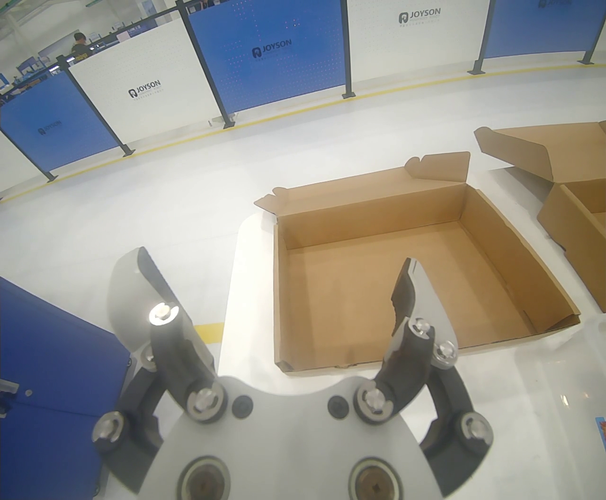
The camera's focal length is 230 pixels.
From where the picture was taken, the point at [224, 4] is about 197.8 centimeters away.
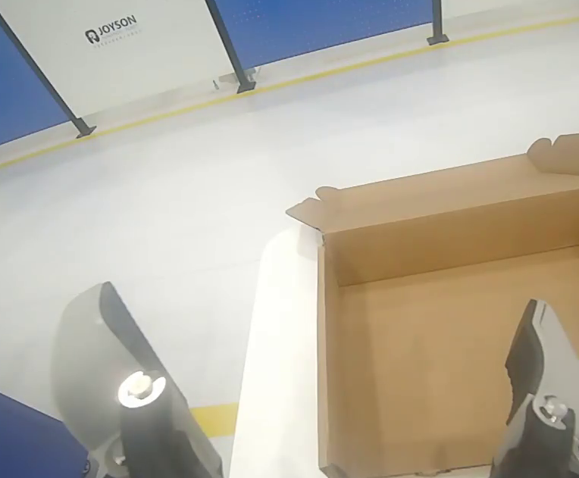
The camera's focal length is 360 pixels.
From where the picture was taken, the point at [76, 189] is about 276.0 centimeters away.
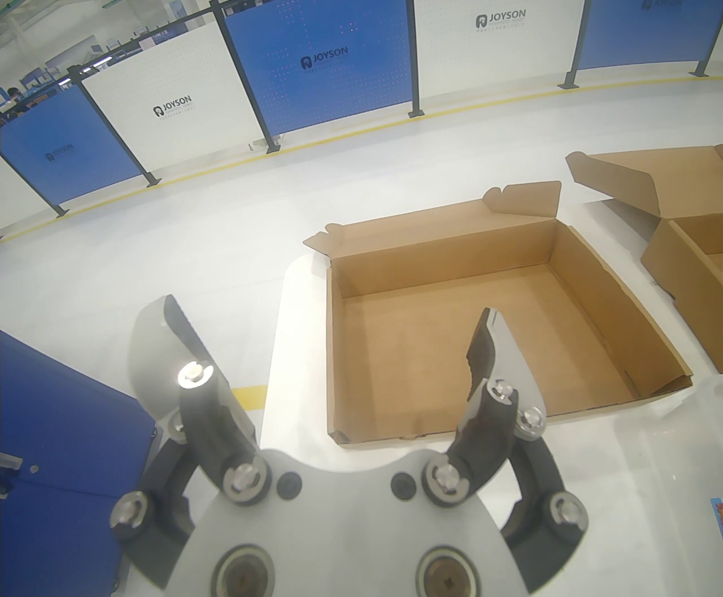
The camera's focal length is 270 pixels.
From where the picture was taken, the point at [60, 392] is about 73.3 centimeters away.
